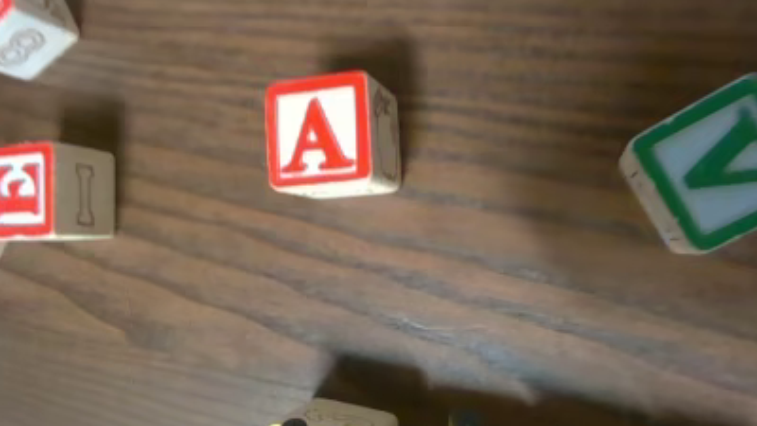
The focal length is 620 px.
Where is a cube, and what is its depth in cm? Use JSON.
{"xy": [332, 112], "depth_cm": 16.2}
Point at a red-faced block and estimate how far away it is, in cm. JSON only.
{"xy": [50, 178], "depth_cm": 19.2}
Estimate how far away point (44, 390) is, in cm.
23.0
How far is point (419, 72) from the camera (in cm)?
18.5
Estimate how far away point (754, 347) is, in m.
0.156
